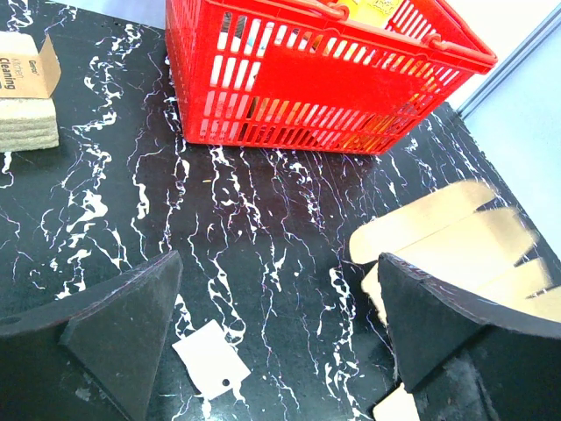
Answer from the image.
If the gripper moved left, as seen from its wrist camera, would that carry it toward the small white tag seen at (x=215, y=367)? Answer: yes
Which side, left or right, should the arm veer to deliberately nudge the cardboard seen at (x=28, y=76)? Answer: left
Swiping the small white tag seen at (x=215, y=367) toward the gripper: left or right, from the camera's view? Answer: right
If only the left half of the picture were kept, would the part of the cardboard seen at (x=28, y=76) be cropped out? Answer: no
